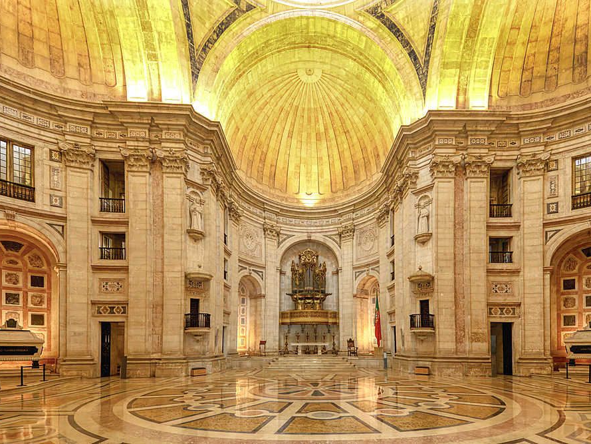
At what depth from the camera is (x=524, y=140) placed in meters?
20.6

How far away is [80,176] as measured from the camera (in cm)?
1970

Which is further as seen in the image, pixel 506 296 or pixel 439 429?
pixel 506 296

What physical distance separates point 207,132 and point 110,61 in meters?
5.52

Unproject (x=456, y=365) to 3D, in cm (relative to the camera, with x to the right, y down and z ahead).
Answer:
(699, 621, 1922)

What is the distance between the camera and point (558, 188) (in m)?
19.6

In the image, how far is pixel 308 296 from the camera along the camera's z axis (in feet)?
104

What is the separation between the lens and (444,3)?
20.6m

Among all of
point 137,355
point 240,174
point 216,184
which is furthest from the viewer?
point 240,174

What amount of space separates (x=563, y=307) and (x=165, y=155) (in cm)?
1927

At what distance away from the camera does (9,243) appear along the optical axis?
1904 cm

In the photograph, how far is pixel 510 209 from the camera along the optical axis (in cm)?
2067

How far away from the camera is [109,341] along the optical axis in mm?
20040

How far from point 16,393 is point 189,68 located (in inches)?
603

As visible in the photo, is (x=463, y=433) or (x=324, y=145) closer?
(x=463, y=433)

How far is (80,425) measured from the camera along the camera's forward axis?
868cm

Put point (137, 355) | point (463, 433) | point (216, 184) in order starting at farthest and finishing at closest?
point (216, 184)
point (137, 355)
point (463, 433)

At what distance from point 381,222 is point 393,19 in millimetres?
11692

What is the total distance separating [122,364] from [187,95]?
1248 cm

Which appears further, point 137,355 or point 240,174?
point 240,174

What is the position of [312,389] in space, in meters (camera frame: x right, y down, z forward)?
(0.53, 5.16, 13.70)

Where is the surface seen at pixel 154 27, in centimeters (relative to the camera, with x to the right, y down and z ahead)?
(-645, -889, 2046)

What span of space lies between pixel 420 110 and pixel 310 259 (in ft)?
47.0
